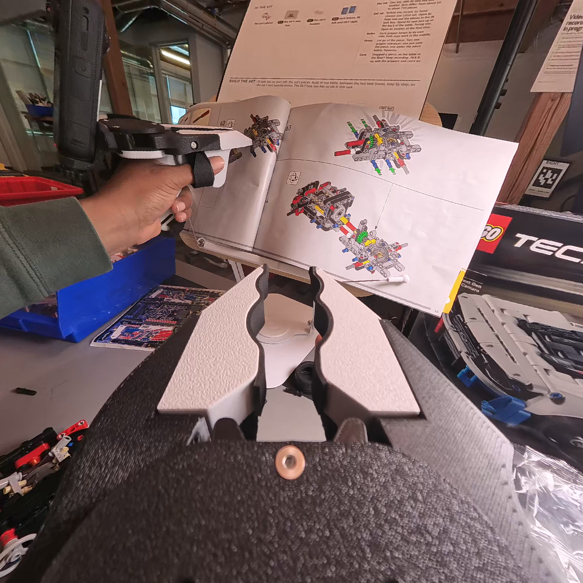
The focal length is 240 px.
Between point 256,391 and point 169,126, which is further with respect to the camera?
point 169,126

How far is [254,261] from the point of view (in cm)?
32.4

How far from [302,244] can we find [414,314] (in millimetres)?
207

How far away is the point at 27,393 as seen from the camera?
303mm

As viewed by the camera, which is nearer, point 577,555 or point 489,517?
point 489,517

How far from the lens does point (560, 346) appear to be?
0.244 meters

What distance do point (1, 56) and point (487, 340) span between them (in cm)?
843.8

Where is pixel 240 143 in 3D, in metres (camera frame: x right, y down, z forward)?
(-0.061, -0.178, 0.294)

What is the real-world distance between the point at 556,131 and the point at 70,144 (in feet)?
8.569

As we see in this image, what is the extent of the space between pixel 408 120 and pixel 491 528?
0.329m

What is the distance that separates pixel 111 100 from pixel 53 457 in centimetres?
485.4

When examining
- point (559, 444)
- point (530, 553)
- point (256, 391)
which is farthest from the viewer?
point (559, 444)

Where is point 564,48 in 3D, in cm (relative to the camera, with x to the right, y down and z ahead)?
(164.9, -146.6, 147.5)

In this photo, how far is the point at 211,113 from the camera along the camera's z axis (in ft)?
1.177

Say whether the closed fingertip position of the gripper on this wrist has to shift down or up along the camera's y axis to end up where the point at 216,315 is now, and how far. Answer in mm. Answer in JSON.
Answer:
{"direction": "down", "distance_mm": 24}

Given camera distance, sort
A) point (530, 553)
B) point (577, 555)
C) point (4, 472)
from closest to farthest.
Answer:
point (530, 553), point (577, 555), point (4, 472)

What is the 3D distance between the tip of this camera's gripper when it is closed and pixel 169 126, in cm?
24.0

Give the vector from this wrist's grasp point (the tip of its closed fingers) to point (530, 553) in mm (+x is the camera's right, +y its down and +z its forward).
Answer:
(41, 59, -111)

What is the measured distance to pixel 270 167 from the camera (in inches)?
12.24

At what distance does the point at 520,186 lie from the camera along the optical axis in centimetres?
185.0

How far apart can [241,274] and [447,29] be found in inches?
16.07

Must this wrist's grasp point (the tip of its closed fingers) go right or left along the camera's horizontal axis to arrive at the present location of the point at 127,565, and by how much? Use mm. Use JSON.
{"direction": "left", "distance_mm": 25}

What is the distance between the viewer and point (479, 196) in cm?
25.8

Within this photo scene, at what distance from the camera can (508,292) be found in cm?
26.6

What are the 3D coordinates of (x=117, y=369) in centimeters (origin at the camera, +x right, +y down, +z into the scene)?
(-24.9, 11.1, 35.0)

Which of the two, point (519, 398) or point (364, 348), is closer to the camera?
point (364, 348)

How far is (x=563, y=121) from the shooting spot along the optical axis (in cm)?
162.0
